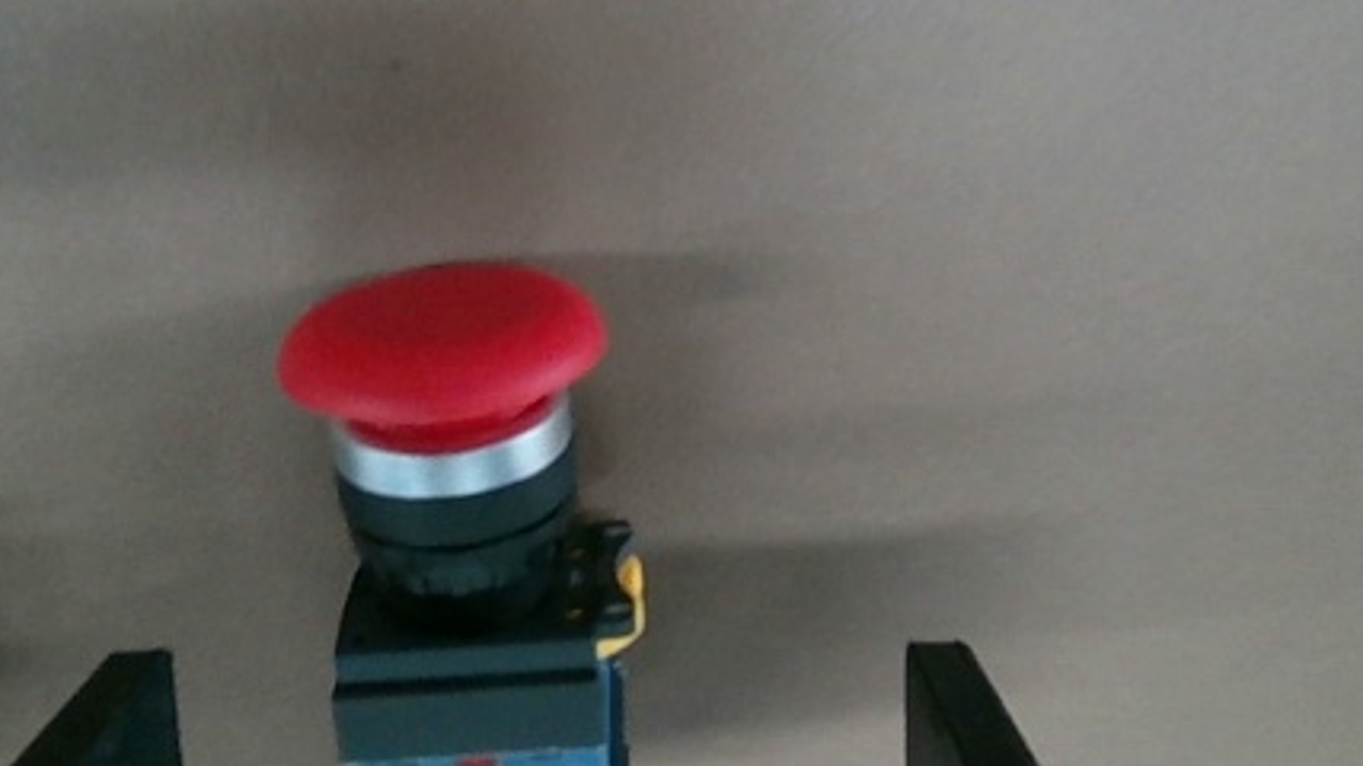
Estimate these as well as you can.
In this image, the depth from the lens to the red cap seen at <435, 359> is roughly 14.8 cm.
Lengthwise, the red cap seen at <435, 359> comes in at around 4.1 cm.
